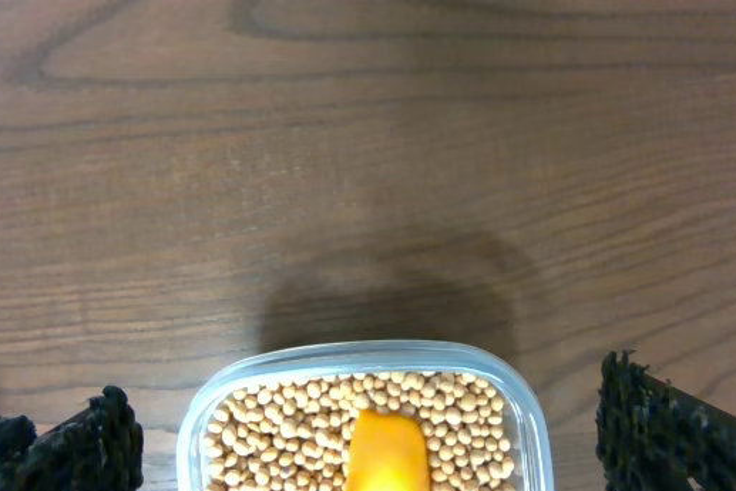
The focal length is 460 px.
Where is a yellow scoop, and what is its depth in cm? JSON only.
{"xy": [389, 488], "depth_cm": 18.5}
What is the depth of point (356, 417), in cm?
21.3
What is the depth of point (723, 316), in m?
0.256
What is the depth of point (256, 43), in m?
0.266
